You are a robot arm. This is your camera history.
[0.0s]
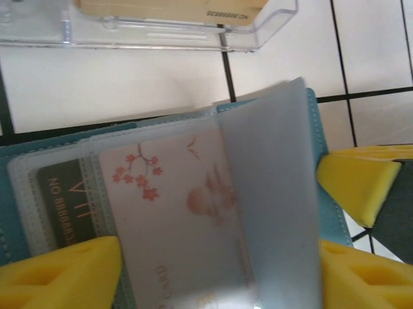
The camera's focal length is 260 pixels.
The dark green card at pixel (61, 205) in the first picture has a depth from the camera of 8.6 centimeters.
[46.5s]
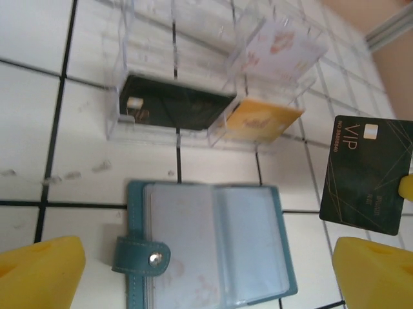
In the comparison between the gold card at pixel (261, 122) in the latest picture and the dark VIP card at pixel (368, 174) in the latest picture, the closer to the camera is the dark VIP card.
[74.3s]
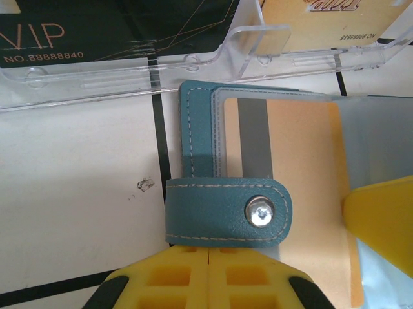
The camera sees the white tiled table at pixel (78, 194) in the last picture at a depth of 9.1 centimeters.
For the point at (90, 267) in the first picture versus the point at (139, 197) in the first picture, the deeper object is the point at (139, 197) in the first picture.
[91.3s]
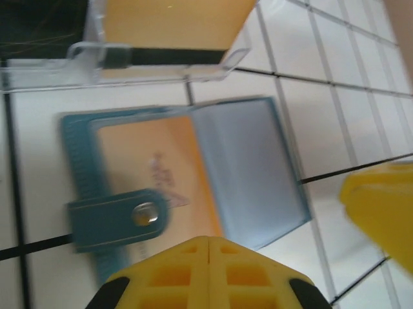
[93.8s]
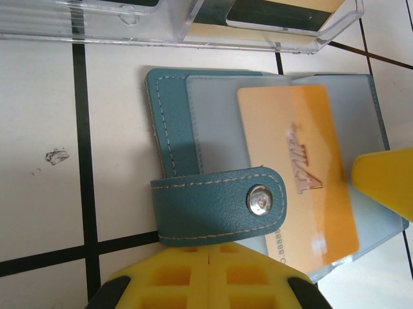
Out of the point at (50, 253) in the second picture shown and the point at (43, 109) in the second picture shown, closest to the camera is the point at (50, 253) in the second picture shown.
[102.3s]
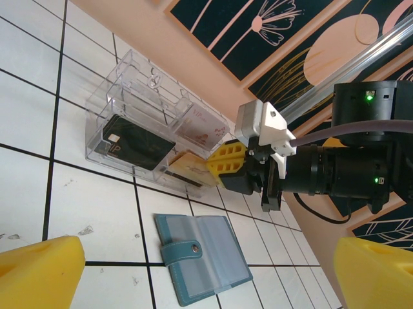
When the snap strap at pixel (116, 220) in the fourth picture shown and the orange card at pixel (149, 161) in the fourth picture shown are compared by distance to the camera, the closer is the snap strap.
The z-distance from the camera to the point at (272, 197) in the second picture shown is 25.8 centimeters.
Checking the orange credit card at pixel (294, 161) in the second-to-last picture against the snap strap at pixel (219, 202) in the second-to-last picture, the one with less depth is the snap strap.
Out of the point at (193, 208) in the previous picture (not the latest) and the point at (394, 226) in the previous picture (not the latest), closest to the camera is the point at (193, 208) in the previous picture (not the latest).
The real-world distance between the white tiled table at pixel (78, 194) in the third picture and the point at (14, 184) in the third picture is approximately 2.0 centimeters.
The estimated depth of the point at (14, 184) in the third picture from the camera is 8.6 centimeters.
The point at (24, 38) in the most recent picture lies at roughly 32.0 centimeters from the camera.
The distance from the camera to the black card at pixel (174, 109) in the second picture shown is 21.2 centimeters.
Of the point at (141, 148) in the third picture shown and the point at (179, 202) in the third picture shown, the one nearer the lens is the point at (179, 202) in the third picture shown.
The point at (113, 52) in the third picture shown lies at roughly 9.7 centimeters from the camera.
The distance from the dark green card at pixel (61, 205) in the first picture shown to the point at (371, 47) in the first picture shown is 23.7 centimeters.
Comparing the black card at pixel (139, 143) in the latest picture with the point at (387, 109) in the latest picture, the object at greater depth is the black card at pixel (139, 143) in the latest picture.
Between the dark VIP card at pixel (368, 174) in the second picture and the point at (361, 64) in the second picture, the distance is 54.0 centimeters.
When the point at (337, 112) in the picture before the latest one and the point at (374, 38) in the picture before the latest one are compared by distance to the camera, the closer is the point at (337, 112) in the picture before the latest one.
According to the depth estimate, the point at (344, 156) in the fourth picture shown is 26.9 centimeters from the camera.
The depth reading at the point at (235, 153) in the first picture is 10.5 centimeters.
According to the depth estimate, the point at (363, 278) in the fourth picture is 23.5 centimeters from the camera.
